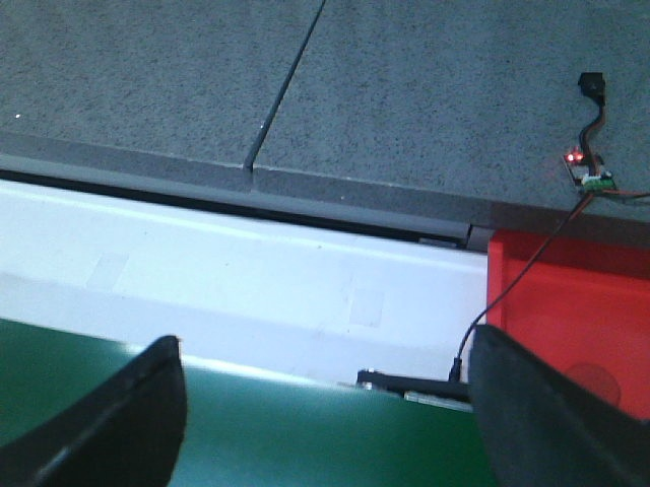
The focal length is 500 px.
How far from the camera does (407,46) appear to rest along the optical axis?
59.6 cm

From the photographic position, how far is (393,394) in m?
0.369

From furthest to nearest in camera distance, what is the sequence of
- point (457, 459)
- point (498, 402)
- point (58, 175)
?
point (58, 175) → point (457, 459) → point (498, 402)

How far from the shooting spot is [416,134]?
501 mm

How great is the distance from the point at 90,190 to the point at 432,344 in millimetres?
431

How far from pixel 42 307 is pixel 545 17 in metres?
0.659

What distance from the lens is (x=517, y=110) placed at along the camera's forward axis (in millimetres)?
517

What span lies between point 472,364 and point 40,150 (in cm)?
55.8

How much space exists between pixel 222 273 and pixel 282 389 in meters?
0.180

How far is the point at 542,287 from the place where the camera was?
1.620 feet

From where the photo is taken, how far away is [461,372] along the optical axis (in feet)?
1.450

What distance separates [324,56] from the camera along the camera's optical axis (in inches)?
23.21

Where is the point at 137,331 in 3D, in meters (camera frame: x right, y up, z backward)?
(-0.176, -0.095, -0.480)

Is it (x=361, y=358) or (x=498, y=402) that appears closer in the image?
(x=498, y=402)

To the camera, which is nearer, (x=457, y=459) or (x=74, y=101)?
(x=457, y=459)

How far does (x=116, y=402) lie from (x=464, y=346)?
0.416 meters

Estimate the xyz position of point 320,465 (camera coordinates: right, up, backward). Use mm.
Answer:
(-1, -158, -340)

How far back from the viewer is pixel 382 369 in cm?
44.7

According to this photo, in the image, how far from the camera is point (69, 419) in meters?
0.079

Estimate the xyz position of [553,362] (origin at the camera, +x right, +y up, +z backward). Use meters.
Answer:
(0.205, -0.116, -0.448)

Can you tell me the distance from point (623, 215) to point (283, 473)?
0.343m

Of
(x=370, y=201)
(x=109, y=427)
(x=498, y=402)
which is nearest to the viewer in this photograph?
(x=109, y=427)

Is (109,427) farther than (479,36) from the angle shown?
No
